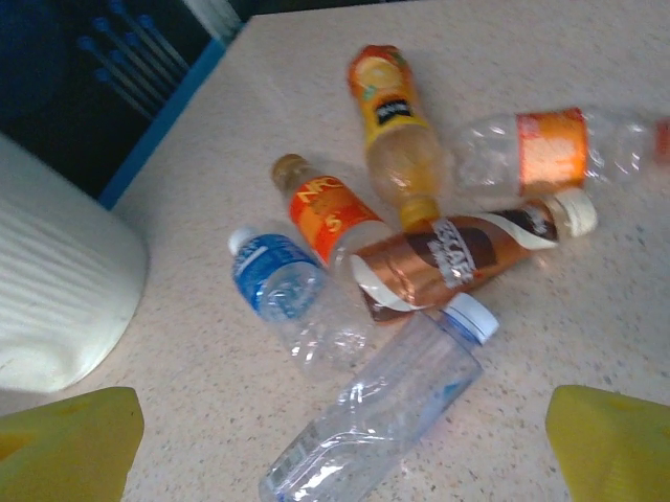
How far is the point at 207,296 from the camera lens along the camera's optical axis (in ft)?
1.37

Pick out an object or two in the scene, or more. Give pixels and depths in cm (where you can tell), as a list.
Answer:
- brown bottle (451,257): 26.1 cm
- clear bottle (378,419)

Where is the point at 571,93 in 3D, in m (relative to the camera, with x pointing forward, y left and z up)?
(0.343, -0.198, 0.137)

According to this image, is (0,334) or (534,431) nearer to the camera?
(534,431)

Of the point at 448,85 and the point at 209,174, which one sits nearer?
the point at 448,85

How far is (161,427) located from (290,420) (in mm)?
134

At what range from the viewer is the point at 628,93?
32.0cm

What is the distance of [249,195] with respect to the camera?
46.3cm

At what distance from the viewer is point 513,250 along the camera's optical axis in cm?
26.7

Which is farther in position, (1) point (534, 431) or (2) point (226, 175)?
(2) point (226, 175)

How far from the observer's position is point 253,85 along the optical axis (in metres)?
0.57

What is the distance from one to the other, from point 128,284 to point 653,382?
1.520 feet

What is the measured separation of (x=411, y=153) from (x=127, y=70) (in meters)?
0.53

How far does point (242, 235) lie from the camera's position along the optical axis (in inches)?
14.42

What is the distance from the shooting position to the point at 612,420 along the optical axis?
0.239 feet

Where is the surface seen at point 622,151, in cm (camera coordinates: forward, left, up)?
(26.7, -18.8, 6.9)

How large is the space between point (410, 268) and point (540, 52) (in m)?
0.27

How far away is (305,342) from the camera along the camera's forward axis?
0.30 meters
